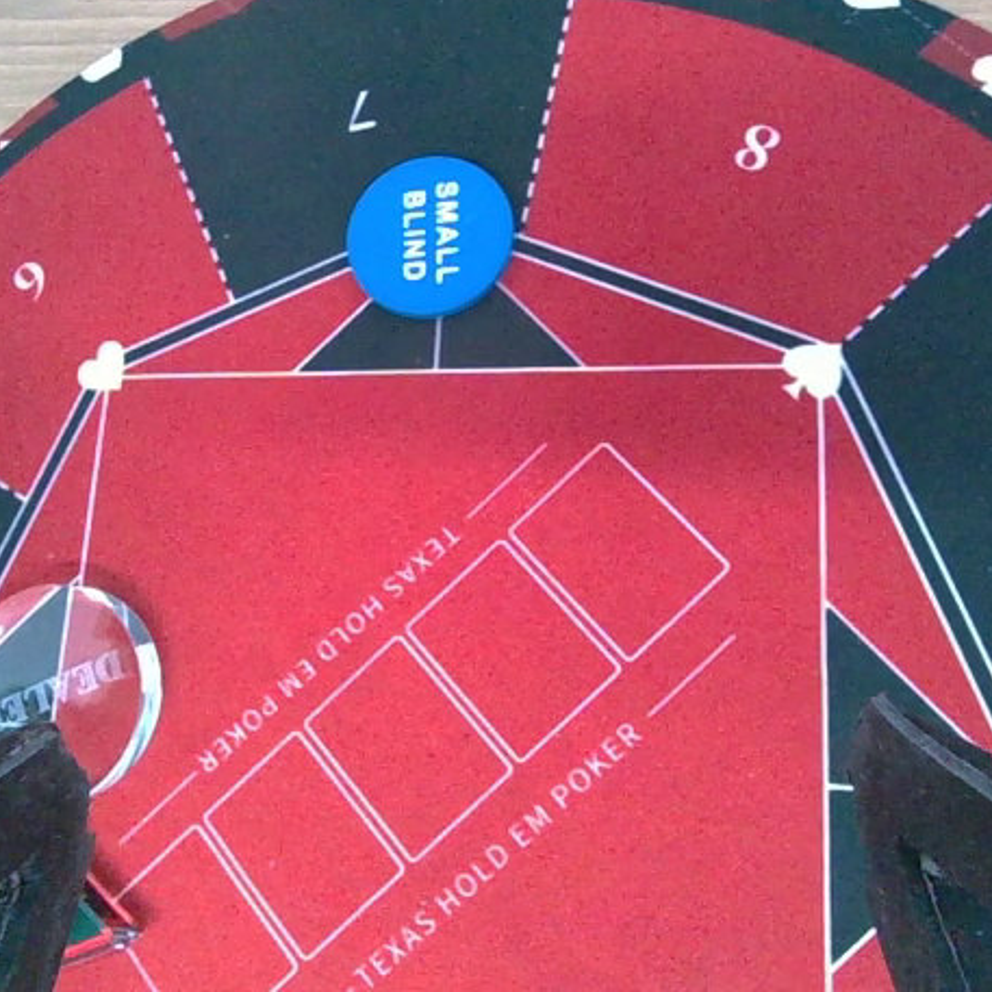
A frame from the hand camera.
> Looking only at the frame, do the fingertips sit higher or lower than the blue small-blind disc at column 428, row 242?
lower
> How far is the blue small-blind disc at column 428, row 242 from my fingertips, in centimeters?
17.6
